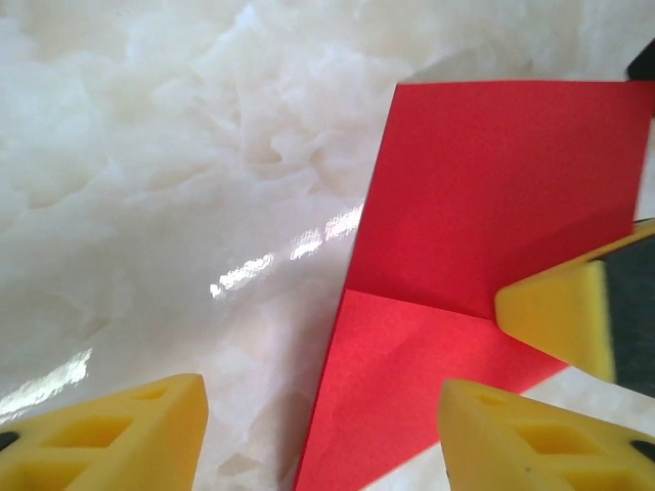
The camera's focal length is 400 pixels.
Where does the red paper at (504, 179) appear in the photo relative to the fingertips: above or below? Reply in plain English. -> In the photo, the red paper at (504, 179) is above the fingertips.
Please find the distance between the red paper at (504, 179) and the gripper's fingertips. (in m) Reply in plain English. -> The separation between the fingertips and the red paper measures 0.108 metres.
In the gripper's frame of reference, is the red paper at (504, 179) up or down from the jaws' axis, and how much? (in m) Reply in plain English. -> The up/down offset of the red paper at (504, 179) from the tool axis, in the gripper's own frame, is 0.029 metres up.
